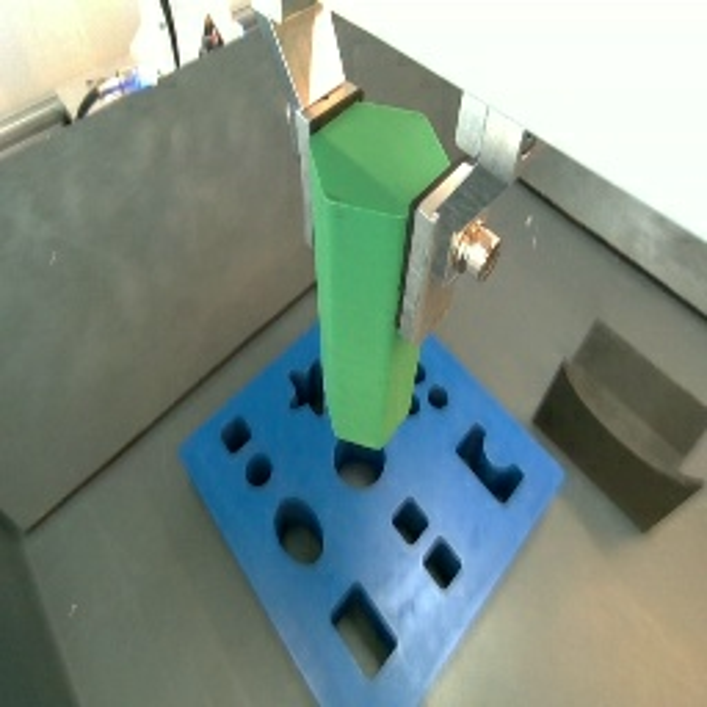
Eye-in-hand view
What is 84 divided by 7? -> 12
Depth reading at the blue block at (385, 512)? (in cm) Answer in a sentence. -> The camera is 33.2 cm from the blue block at (385, 512).
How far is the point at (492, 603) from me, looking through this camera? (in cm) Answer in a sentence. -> It's about 34.9 cm away.
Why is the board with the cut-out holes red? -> The board with the holes is actually blue, not red.
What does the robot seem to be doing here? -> It seems to be trying to insert the piece it is holding into a matching hole in the board.
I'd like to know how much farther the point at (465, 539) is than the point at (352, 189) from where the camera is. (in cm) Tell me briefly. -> Just about 20.3 cm.
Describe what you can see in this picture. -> A metal gripper is holding a long green prism upright above a blue board with holes of various shapes. A dark grey block with a curved side lies on the grey surface to the right. Grey panels surround the work area, and some bright equipment shows in the upper left background.
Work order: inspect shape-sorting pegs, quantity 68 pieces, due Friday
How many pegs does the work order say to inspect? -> The work order says to inspect 68 pieces.
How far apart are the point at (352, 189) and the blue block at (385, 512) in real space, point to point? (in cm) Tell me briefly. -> 24.8 cm or so.
